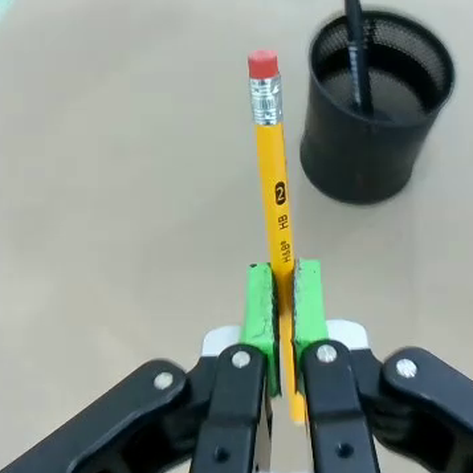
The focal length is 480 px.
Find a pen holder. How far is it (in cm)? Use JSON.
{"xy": [359, 157], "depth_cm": 27.4}
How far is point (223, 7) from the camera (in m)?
0.40
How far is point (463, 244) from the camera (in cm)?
30.5
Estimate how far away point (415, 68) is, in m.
0.29
